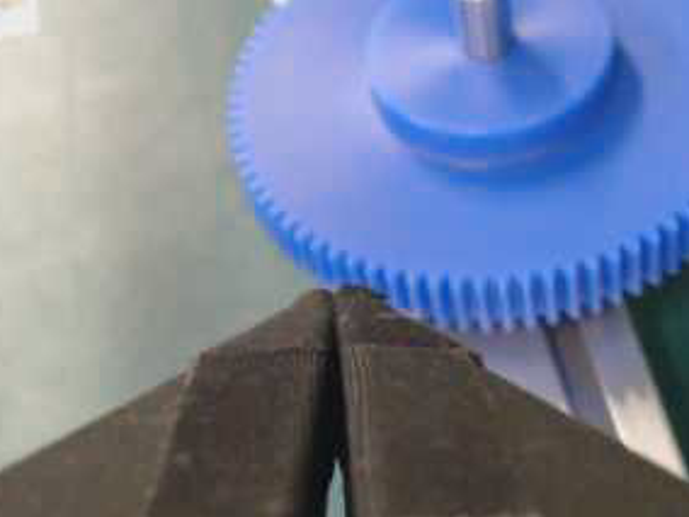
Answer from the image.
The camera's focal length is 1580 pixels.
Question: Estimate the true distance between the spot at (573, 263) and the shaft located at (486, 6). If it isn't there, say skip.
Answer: 5.8 centimeters

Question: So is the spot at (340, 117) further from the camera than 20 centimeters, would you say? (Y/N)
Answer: Y

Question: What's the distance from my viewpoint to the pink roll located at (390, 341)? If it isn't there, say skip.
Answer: skip

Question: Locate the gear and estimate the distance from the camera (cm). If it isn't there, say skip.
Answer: (505, 112), 33.3 centimeters

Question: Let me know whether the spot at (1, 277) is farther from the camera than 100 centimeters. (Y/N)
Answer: N

